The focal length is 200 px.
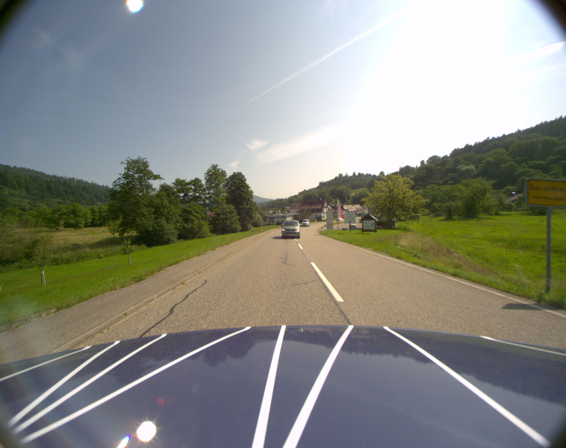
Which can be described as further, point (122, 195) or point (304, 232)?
point (122, 195)

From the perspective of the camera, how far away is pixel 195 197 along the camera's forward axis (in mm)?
54074

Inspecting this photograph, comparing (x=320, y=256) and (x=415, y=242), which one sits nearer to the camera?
(x=320, y=256)

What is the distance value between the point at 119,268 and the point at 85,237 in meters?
43.5

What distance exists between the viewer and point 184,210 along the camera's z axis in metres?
51.6

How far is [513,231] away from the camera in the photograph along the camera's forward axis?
28.2 metres

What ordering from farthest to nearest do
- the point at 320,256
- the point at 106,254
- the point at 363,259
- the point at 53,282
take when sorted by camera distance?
the point at 106,254 > the point at 53,282 > the point at 320,256 > the point at 363,259

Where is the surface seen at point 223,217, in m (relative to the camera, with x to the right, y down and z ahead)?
(-18.38, -2.50, 60.66)

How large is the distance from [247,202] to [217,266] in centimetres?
6306

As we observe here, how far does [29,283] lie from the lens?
17.4 m

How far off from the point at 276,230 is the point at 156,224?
23807 mm

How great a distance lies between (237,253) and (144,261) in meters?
17.1

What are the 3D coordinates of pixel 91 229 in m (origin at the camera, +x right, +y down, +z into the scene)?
(-69.72, 1.27, 72.02)

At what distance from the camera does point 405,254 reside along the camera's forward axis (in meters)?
9.68

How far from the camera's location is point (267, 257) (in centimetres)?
993

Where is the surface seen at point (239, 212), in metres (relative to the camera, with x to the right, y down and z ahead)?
(-15.19, -4.61, 68.08)

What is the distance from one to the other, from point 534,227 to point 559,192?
41.0 meters

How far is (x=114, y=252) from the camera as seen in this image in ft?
104

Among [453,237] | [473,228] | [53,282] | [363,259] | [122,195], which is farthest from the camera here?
[122,195]

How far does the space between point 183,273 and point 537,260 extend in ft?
77.7

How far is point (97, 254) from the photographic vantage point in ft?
98.7

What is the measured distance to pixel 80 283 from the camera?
13.8 m
